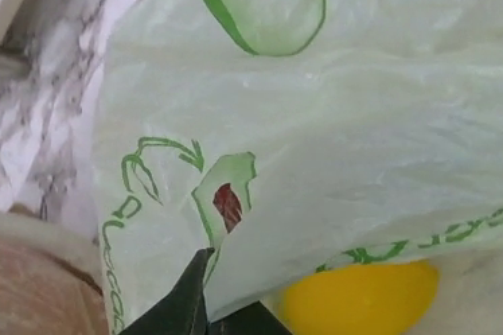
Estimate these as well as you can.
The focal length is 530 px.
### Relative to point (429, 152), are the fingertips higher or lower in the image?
The fingertips are lower in the image.

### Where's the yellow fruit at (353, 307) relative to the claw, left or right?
I'd say right.

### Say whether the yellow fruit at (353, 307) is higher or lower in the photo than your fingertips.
In the photo, the yellow fruit at (353, 307) appears lower than the fingertips.

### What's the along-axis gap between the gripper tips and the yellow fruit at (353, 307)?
5.8 centimetres forward.

